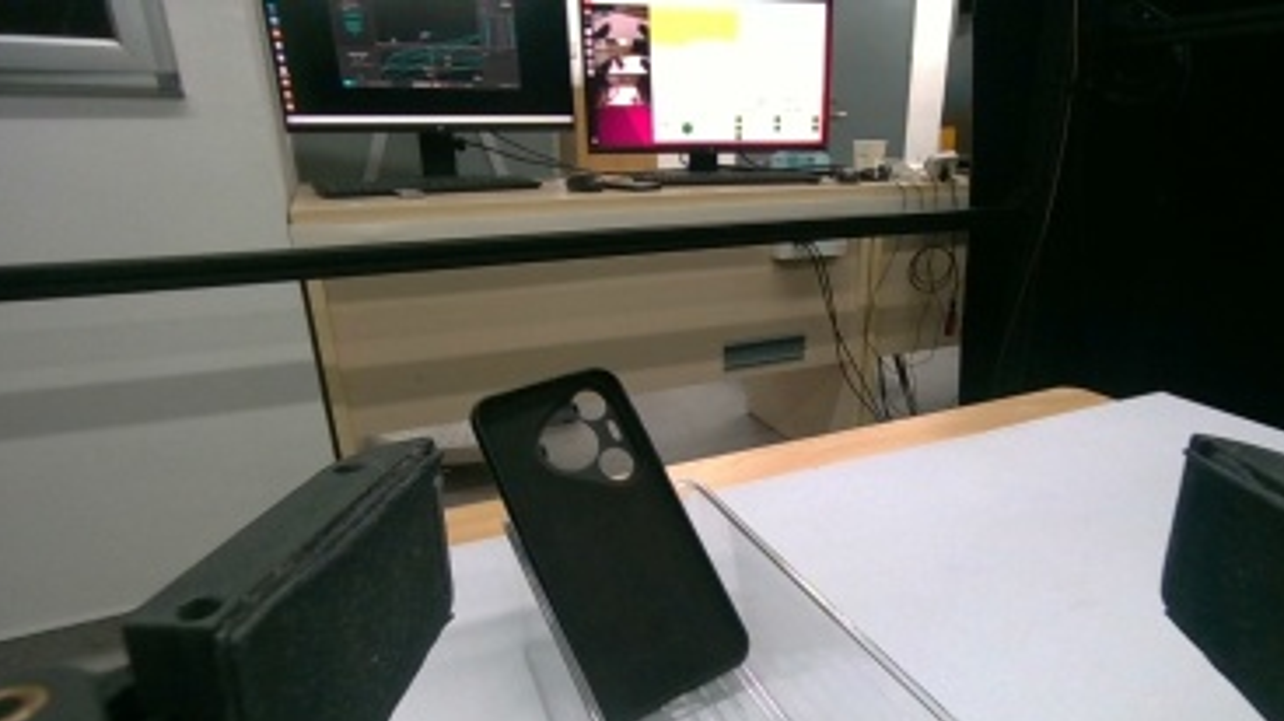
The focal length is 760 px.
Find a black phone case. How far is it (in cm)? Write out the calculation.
Location: (610, 540)
Endpoints: (530, 385), (683, 692)
Apparent size = √((683 − 530)² + (692 − 385)²) = 343 px
Real size ≈ 16.4 cm
Distance from the camera = focal length × real size / apparent size = 760 × 16.4 / 343 = 36.3 cm
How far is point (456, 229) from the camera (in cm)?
134.6
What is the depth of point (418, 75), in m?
1.607
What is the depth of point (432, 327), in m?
1.421
